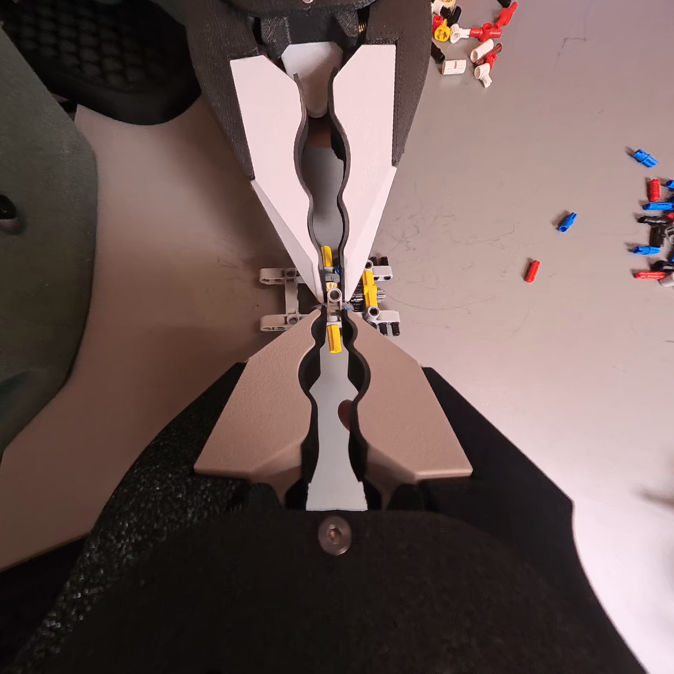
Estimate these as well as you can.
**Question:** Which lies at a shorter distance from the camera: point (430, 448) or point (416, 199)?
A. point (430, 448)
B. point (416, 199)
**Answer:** A

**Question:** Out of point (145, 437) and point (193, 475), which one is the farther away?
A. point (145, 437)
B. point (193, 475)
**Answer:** A

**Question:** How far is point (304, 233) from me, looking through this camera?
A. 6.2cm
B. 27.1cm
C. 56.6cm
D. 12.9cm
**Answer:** D

